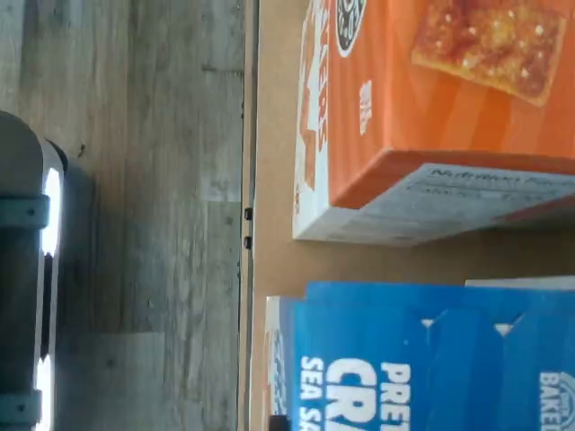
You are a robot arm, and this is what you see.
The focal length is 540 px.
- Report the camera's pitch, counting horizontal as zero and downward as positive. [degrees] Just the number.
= 81
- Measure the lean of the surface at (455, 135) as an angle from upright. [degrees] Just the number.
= 88
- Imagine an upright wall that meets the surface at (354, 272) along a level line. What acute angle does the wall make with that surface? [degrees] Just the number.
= 90
